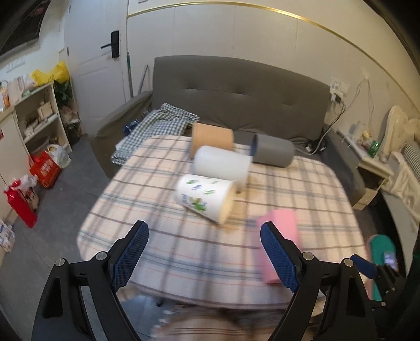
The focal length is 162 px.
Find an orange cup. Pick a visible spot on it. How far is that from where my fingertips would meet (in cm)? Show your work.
Where the fingertips would meet: pixel (203, 221), depth ≈ 13.1 cm
Orange cup: pixel (211, 139), depth ≈ 32.9 cm
Forward = object depth - fingertip depth = 32.9 - 13.1 = 19.8 cm
Right of the fingertips ≈ 1.7 cm
Down from the fingertips ≈ -11.9 cm
Distance = sqrt(forward^2 + right^2 + down^2) = sqrt(19.8^2 + 1.7^2 + (-11.9)^2) = 23.2 cm
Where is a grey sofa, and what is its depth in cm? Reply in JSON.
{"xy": [236, 104], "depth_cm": 88.5}
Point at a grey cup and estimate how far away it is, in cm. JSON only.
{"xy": [273, 153], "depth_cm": 34.7}
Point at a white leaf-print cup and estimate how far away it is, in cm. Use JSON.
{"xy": [204, 197], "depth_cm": 23.0}
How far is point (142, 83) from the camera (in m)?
1.005
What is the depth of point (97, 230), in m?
0.226
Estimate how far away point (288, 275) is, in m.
0.064
